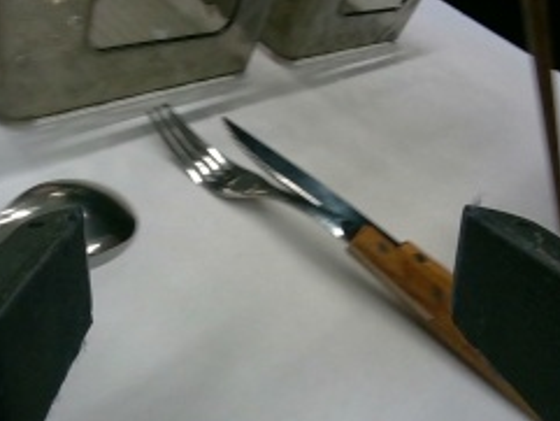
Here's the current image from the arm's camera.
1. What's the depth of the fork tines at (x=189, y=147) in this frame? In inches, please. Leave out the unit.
9.0
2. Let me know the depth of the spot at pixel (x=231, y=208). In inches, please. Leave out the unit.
8.5
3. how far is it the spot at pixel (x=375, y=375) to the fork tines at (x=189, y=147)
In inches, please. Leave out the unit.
4.9
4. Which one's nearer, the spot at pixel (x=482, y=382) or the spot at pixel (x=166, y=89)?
spot at pixel (x=482, y=382)
